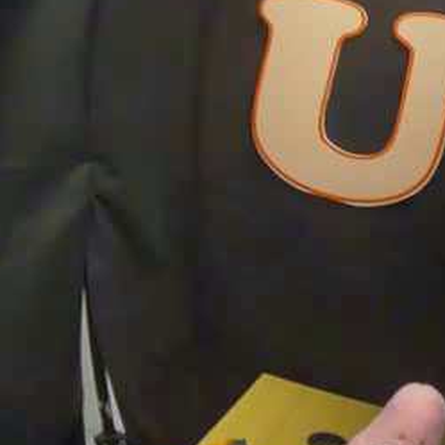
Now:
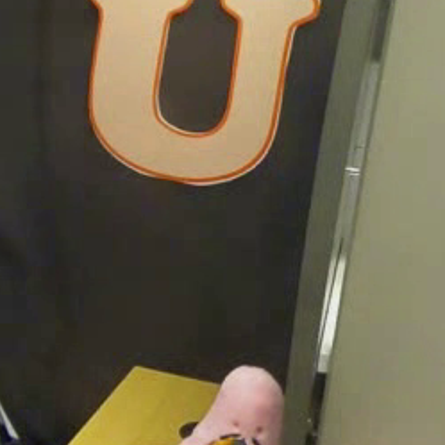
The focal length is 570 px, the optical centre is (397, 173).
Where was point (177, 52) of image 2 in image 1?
[347, 76]
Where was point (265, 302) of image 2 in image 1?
[422, 324]
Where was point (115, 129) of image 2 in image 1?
[277, 144]
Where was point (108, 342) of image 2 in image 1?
[239, 349]
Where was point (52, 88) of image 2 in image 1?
[210, 97]
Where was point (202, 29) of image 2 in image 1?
[374, 55]
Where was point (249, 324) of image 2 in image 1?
[401, 342]
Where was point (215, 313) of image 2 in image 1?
[364, 330]
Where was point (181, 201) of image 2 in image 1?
[339, 219]
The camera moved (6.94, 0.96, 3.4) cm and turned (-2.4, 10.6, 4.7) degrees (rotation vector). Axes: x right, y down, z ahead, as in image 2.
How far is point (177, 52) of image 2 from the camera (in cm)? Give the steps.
Same point in image 1: (347, 76)
Lens distortion: too large to triangulate
Estimated depth ≈ 70.0 cm
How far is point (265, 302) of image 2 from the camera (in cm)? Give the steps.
Same point in image 1: (422, 324)
Lens distortion: too large to triangulate
Estimated depth ≈ 76.6 cm
